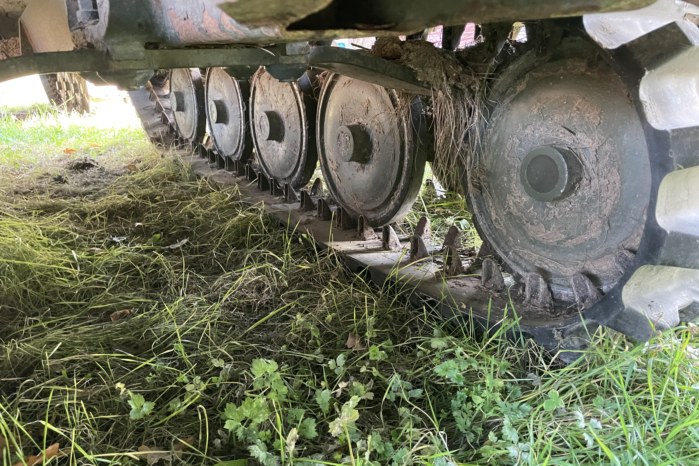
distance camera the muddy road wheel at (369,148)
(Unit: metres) The depth is 1.652 metres.
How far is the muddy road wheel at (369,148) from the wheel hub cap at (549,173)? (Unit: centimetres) Around 56.7 centimetres, point to point.
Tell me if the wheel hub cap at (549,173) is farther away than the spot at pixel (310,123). nope
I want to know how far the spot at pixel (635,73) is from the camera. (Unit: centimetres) 97.5 centimetres or so.
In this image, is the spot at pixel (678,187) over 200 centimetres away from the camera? nope
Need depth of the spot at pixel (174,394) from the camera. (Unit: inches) About 45.8 inches.
